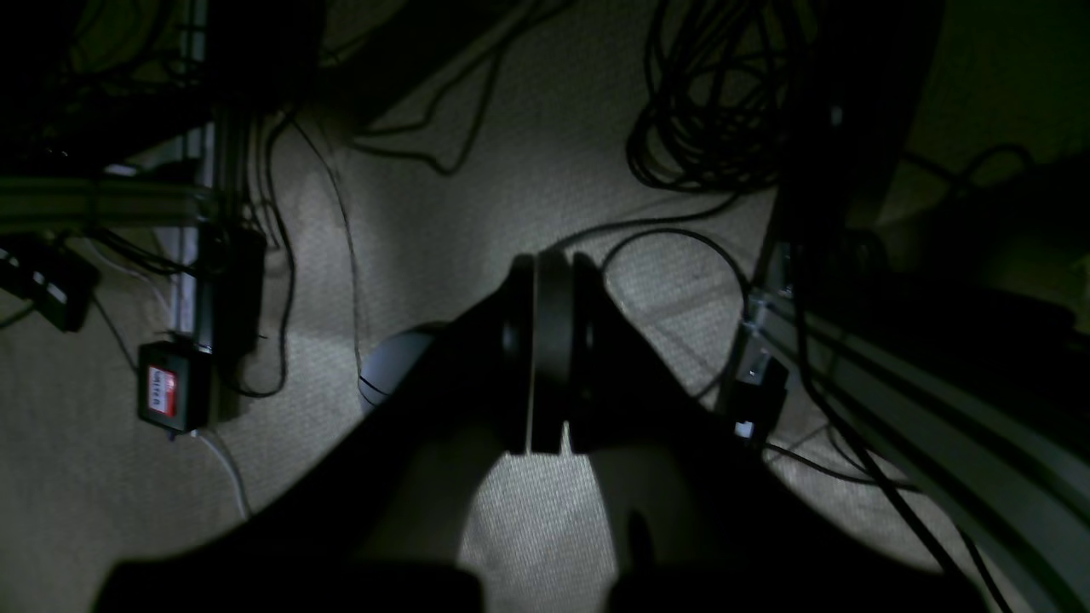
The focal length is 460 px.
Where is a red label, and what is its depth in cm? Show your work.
Pixel: (166, 392)
Edges: (162, 369), (162, 413)
Span in the image = 413 - 369 = 44 px
Real span ≈ 6.7 cm
Depth = focal length × real span / span in the image = 460 × 6.7 / 44 = 70.0 cm
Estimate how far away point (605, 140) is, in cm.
55.5
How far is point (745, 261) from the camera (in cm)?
54.9
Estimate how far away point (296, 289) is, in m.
0.69
